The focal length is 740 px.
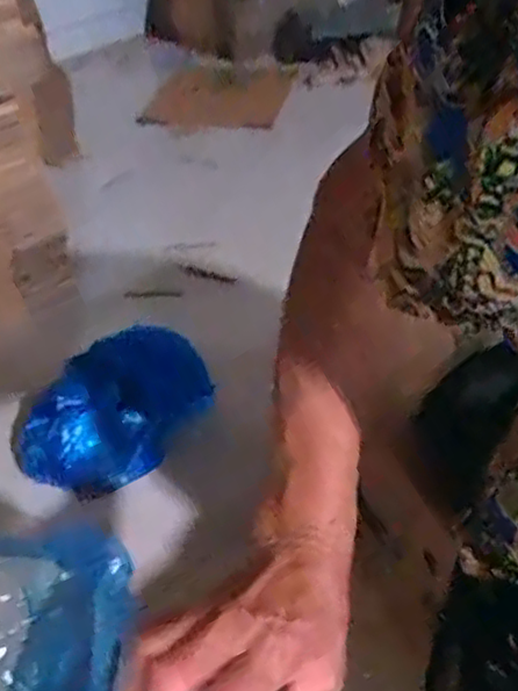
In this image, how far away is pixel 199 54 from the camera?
187.9 cm

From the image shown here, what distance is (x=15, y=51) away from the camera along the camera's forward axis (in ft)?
3.121

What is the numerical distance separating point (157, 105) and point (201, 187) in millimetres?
299

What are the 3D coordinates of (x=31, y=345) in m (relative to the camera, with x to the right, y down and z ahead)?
(-0.351, 0.000, 1.128)

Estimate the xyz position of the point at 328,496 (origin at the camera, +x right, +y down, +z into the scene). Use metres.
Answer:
(0.039, 0.086, 0.419)

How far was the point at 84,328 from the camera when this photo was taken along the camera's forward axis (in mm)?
1198

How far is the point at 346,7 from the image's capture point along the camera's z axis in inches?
94.86

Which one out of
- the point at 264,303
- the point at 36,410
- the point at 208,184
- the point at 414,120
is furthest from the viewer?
the point at 208,184

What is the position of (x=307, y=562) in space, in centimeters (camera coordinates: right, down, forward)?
(2.6, 11.6, 38.8)

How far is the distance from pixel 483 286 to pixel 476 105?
6.6cm

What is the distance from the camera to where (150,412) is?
0.844 meters

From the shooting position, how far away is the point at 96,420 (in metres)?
0.825

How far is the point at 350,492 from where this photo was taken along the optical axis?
42.1 cm

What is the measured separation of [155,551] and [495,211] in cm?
60.7

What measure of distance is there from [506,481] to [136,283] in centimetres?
89.9

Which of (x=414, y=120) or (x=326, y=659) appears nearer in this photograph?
(x=414, y=120)

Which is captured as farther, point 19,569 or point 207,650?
point 19,569

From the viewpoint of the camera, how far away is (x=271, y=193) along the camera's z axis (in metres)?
1.663

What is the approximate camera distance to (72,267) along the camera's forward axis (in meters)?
1.154

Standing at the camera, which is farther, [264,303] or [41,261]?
[264,303]

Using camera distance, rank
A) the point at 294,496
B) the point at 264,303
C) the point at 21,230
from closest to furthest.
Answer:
the point at 294,496 < the point at 21,230 < the point at 264,303

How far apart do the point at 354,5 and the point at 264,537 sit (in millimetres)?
2336

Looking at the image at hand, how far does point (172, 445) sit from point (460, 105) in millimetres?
638
